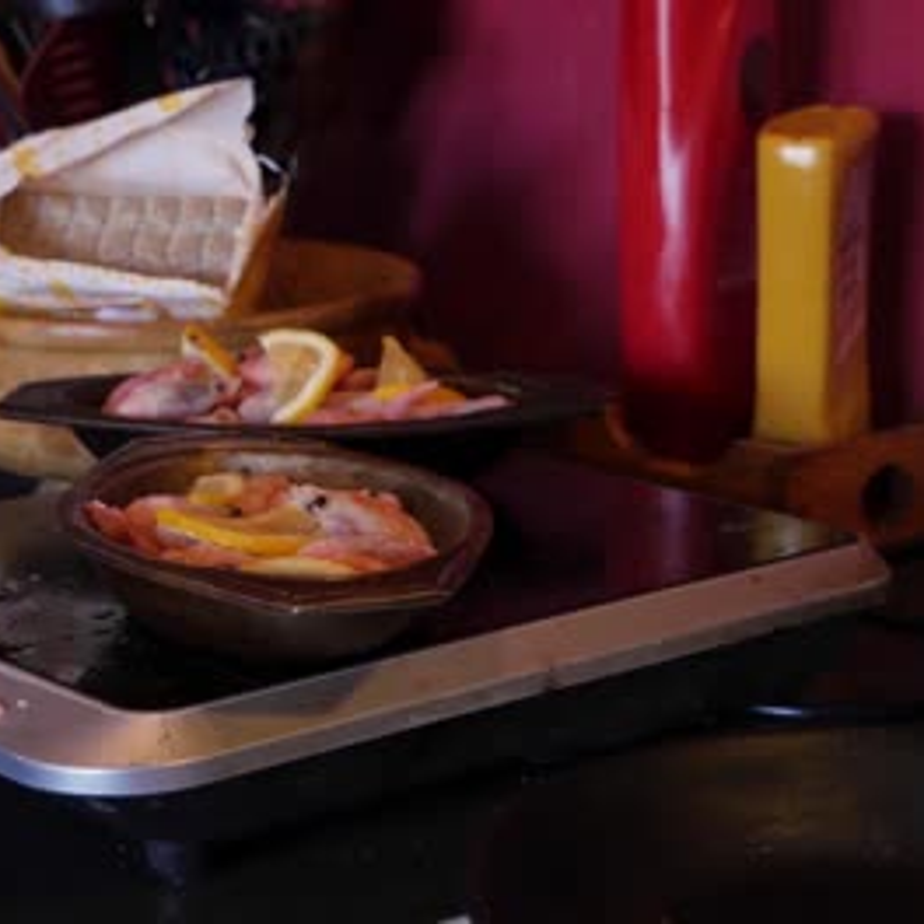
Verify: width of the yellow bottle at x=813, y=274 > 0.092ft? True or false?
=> true
